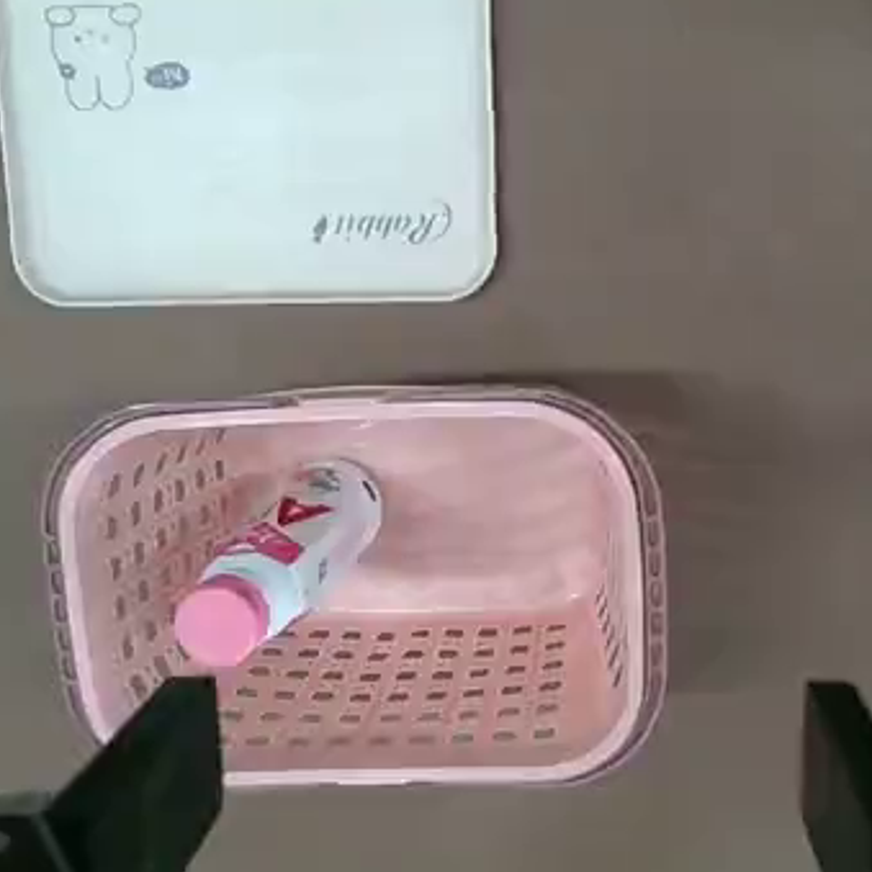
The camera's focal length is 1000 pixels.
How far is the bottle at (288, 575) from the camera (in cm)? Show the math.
Real size ≈ 5.2 cm
Endpoints: (244, 531), (317, 604)
Size in the image = √((317 - 244)² + (604 - 531)²) = 103 px
Distance from the camera = focal length · real size / size in the image = 1000 · 5.2 / 103 = 50.5 cm
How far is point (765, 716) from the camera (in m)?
0.665
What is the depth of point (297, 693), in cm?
57.6
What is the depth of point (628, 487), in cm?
46.5
